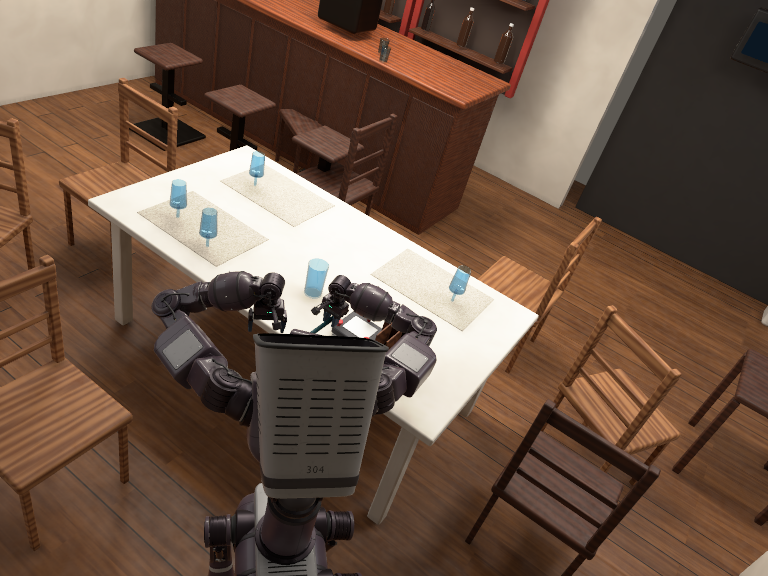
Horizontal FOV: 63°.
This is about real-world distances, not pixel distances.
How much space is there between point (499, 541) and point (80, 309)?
97.22 inches

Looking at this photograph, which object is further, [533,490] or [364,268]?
[364,268]

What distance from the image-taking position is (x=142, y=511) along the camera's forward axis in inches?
102.27

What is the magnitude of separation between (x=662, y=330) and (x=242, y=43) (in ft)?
12.718

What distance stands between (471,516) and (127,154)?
282.2 centimetres

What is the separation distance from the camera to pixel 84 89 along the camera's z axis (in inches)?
209.82

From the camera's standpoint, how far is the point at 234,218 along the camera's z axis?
305.8 centimetres

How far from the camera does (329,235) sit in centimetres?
314.5

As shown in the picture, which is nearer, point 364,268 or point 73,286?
point 364,268

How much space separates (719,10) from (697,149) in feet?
3.345

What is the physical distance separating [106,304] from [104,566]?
1.515m

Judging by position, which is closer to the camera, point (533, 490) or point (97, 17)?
point (533, 490)

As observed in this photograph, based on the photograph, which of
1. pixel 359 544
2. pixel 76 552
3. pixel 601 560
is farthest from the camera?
pixel 601 560

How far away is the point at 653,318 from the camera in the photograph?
4.635 meters

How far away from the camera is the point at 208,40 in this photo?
5.119m

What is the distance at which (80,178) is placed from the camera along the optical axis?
3.542 metres

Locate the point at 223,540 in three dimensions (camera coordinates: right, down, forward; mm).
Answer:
(-527, 828, 2049)

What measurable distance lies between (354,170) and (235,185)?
167.6 cm

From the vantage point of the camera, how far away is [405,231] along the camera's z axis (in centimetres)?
476.8

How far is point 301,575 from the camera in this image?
76.30 inches

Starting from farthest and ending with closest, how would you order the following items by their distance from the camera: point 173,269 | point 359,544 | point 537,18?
point 537,18 > point 173,269 > point 359,544

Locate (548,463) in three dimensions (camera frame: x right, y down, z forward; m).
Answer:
(0.623, 0.665, 2.367)

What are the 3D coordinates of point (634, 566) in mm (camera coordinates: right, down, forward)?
(1181, 1313, 2945)
